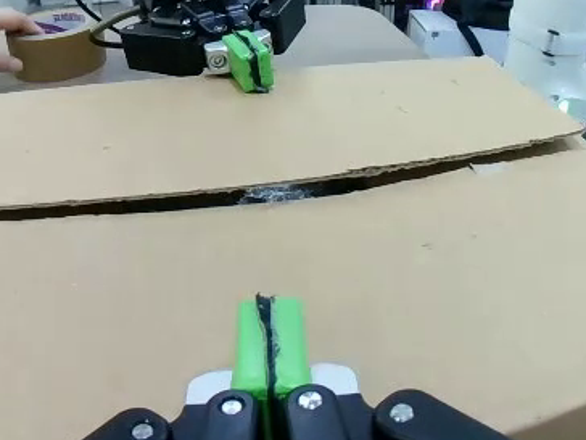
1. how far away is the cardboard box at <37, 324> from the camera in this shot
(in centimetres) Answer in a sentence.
The range from the camera to the cardboard box at <37, 324> is 16.8 centimeters.
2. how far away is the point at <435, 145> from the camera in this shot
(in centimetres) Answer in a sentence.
The range from the camera to the point at <435, 145> is 26.0 centimeters.
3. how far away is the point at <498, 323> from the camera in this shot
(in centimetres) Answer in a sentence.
The range from the camera to the point at <498, 323> is 17.8 centimeters.
